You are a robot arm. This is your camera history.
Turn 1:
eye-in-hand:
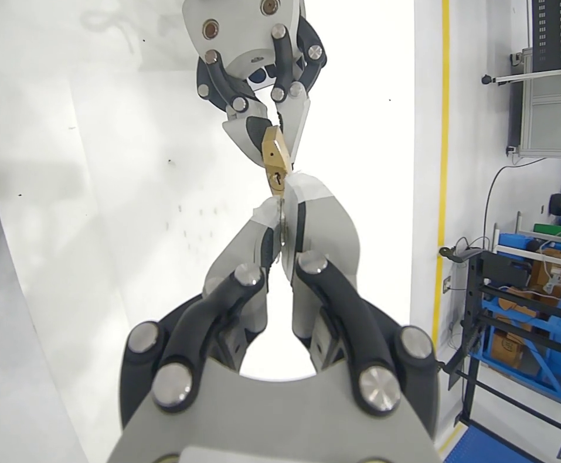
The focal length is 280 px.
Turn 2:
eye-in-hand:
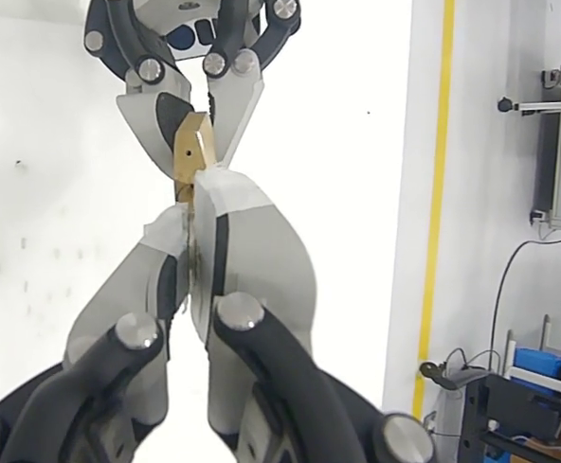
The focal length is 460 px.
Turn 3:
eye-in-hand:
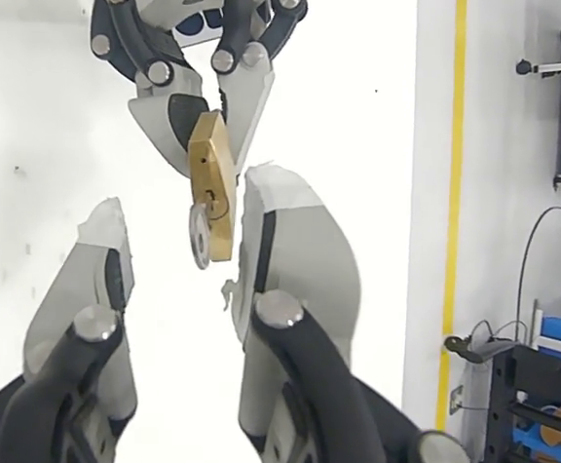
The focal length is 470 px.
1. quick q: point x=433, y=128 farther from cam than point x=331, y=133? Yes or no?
Yes
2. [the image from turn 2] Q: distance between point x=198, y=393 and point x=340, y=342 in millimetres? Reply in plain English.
The distance from point x=198, y=393 to point x=340, y=342 is 198 mm.
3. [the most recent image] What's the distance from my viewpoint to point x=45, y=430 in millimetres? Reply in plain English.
Seen from the camera, point x=45, y=430 lies at a depth of 63 mm.
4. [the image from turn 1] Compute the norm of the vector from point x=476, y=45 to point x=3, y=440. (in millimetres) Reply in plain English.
The Euclidean distance from point x=476, y=45 to point x=3, y=440 measures 3504 mm.
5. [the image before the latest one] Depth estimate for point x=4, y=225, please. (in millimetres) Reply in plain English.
Looking through the camera, point x=4, y=225 is about 256 mm away.
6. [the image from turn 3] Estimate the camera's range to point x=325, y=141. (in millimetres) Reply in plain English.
Point x=325, y=141 is at a depth of 467 mm.
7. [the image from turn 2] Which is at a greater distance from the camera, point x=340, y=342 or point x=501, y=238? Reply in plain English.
Seen from the camera, of point x=340, y=342 and point x=501, y=238 the further one is point x=501, y=238.
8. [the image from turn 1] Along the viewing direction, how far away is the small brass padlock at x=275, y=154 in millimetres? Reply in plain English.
Seen from the camera, the small brass padlock at x=275, y=154 lies at a depth of 154 mm.
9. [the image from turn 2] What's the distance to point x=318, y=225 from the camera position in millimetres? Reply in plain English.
Point x=318, y=225 is at a depth of 484 mm.
